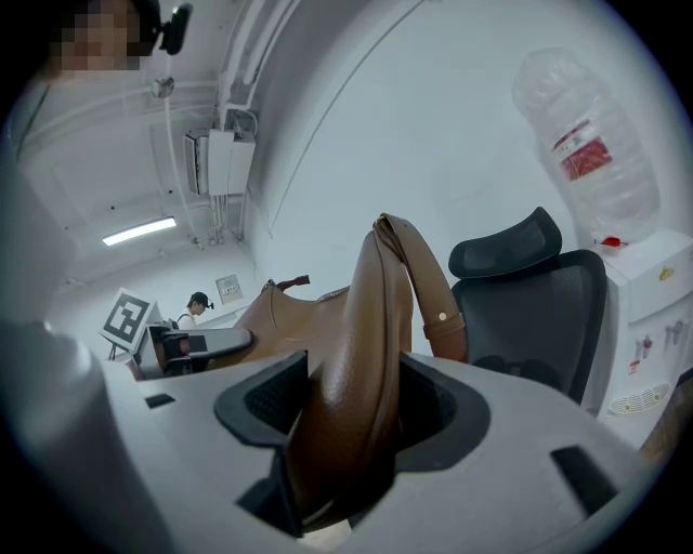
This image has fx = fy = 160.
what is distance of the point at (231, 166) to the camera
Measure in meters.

1.443

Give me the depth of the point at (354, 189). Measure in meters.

0.870

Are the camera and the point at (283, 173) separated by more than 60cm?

Yes.

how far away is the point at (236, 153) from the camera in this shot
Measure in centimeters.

133.2

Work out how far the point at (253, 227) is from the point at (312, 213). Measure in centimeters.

193.5

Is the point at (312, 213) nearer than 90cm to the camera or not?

No.

